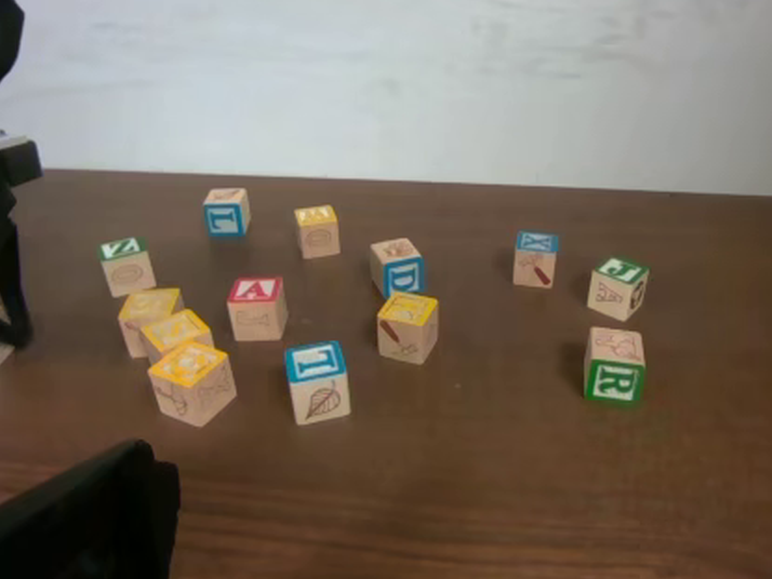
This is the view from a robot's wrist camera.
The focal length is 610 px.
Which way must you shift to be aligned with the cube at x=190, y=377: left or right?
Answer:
left
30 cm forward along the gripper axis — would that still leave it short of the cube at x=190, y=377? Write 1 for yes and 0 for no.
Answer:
0
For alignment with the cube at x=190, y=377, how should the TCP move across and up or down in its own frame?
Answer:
14.2 cm to the left, then 11.9 cm down
